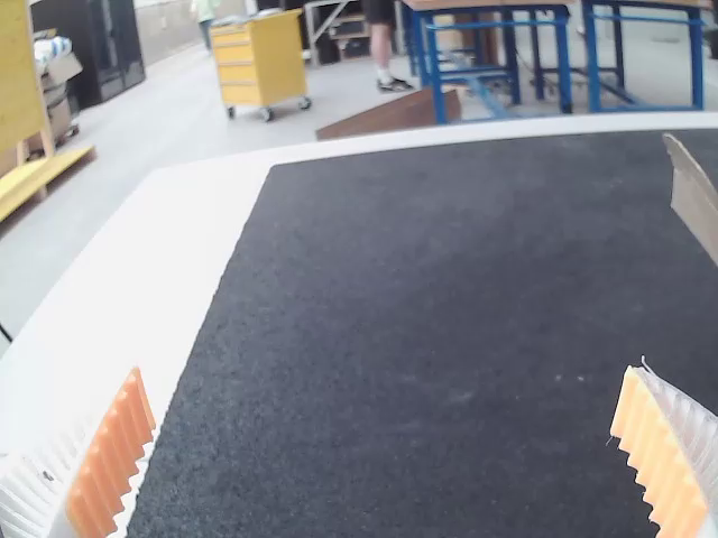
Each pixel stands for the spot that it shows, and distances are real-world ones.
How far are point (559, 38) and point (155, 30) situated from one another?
772.3 centimetres

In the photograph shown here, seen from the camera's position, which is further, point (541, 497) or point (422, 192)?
point (422, 192)

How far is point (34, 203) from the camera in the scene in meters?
4.104

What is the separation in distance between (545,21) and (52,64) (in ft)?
17.463

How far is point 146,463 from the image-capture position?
1.272 feet

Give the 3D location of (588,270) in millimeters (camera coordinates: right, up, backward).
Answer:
(188, 9, -553)

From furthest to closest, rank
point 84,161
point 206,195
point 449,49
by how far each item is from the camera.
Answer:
point 449,49 → point 84,161 → point 206,195

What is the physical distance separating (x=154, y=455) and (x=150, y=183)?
29.41 inches

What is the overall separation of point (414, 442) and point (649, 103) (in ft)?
15.342

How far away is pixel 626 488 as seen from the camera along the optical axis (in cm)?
31.9

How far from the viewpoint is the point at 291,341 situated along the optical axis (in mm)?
506

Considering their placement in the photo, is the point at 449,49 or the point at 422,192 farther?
the point at 449,49

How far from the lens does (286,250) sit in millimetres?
671

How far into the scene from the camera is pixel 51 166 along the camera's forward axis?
455.7 cm

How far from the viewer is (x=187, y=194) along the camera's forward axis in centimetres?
93.1

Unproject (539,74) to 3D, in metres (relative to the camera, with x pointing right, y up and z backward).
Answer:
(1.299, 1.761, -4.898)

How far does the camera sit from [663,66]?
5.800 metres

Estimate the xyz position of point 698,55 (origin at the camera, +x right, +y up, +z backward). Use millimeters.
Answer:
(1952, 1411, -3162)

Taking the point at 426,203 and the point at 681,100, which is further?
the point at 681,100

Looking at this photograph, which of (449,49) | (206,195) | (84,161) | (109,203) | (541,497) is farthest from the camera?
(449,49)

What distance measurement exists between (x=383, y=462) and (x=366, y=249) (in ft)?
1.033

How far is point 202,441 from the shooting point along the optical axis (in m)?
0.404

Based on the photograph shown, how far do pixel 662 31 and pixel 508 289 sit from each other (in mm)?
8473
